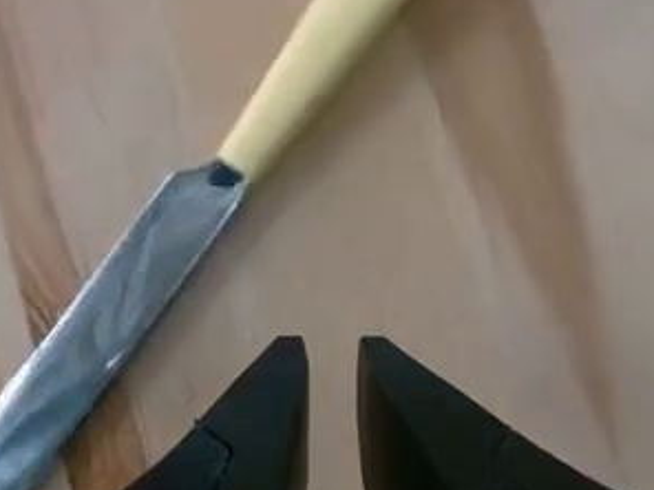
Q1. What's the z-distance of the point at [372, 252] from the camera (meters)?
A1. 0.150

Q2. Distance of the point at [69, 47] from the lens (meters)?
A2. 0.150

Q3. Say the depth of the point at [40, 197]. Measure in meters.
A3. 0.143

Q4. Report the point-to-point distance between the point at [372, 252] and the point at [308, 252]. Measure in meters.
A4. 0.013

